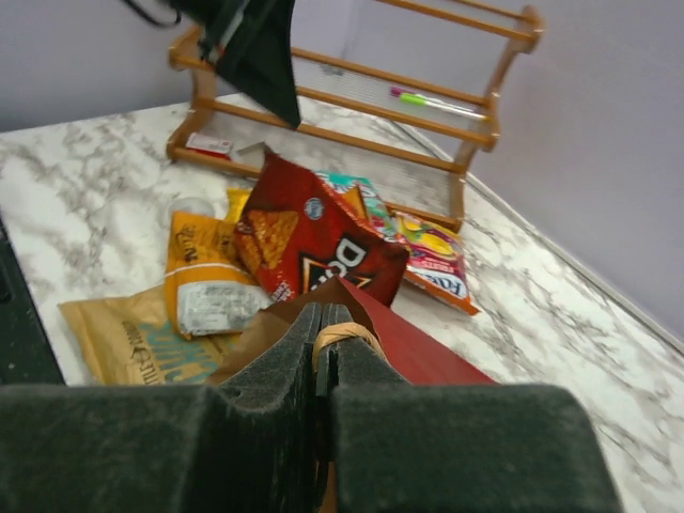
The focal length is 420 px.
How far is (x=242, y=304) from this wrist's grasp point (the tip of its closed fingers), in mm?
344

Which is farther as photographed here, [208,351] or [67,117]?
[67,117]

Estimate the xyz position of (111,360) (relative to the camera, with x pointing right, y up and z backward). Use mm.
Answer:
(-231, -101, -414)

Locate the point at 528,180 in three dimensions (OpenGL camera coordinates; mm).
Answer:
(333, 142, -756)

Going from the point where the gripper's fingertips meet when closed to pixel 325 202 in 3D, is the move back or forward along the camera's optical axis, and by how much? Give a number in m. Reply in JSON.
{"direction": "forward", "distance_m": 0.292}

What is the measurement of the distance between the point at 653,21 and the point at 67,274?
81.3cm

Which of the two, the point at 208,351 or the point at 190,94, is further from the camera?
the point at 190,94

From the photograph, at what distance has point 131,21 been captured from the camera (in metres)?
0.695

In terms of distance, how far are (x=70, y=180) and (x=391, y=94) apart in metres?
0.503

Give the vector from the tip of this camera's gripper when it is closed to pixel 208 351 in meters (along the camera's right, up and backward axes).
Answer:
(-0.140, -0.082, -0.306)

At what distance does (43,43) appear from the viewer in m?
0.644

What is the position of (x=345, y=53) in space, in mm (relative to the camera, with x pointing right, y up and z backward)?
(4, 491, -1005)

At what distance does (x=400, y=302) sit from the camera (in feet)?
1.911

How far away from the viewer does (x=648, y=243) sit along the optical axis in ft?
2.097

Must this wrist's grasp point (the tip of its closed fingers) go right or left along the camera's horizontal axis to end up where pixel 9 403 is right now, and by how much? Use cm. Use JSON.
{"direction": "left", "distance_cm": 2.0}

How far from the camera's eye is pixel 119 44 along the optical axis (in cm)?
70.6

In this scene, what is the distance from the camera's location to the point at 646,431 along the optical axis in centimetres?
52.1

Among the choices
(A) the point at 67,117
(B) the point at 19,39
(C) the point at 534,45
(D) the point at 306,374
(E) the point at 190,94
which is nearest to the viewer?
(D) the point at 306,374

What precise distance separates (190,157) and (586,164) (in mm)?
635

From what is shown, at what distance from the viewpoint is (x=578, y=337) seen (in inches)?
23.79

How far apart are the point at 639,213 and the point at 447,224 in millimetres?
288

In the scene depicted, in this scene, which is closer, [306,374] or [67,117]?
[306,374]

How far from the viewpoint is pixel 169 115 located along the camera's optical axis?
0.773 m

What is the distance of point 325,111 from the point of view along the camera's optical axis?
894 mm

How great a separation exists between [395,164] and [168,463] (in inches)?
31.95

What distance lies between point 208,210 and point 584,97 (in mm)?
581

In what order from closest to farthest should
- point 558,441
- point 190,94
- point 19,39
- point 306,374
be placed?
1. point 558,441
2. point 306,374
3. point 19,39
4. point 190,94
